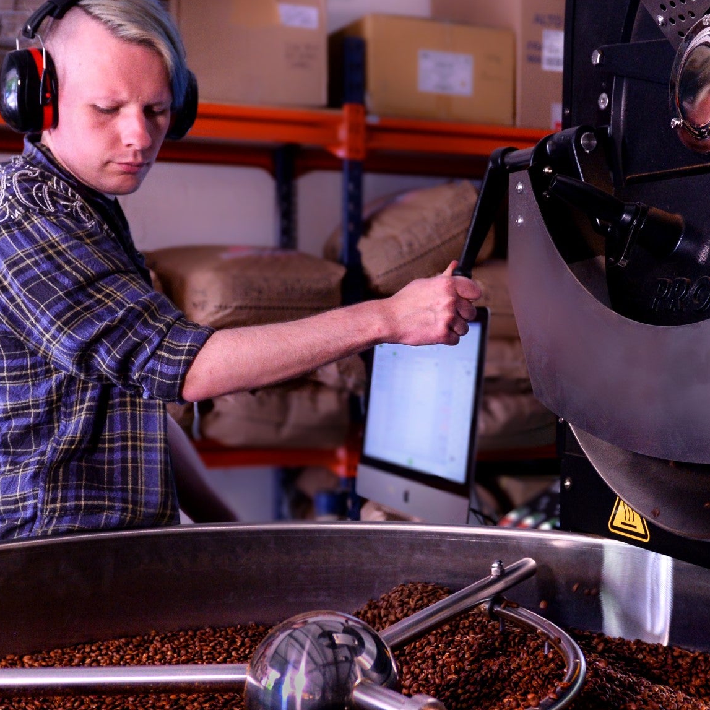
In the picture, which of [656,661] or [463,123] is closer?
[656,661]

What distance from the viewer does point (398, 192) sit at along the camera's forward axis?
2.56 m

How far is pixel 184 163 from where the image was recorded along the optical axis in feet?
8.56

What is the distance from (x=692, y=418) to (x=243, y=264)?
5.38 feet

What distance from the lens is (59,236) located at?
3.75 feet

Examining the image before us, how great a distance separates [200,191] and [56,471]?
150 centimetres

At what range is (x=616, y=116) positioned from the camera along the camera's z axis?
845 mm

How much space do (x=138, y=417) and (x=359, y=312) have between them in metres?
0.37

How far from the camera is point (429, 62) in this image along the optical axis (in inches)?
97.4

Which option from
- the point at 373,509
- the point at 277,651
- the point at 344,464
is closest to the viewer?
the point at 277,651

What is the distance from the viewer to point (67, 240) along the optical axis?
1143mm

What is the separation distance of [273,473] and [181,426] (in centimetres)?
53

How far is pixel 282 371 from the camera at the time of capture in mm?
1078

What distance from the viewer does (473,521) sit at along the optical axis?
65.0 inches

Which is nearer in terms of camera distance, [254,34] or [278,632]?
[278,632]

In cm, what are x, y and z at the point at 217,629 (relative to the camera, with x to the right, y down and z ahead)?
(-12, 23, 87)

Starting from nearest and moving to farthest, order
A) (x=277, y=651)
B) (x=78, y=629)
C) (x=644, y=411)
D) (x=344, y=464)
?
(x=277, y=651)
(x=644, y=411)
(x=78, y=629)
(x=344, y=464)

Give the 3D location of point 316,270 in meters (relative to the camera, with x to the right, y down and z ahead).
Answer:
(-0.09, -0.18, 2.31)

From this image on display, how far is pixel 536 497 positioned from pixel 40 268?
154 cm

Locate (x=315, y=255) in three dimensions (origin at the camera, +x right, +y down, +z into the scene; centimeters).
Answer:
(-10, -24, 258)

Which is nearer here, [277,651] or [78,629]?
[277,651]

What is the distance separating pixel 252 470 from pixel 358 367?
1.84ft

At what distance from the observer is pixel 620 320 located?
72 centimetres
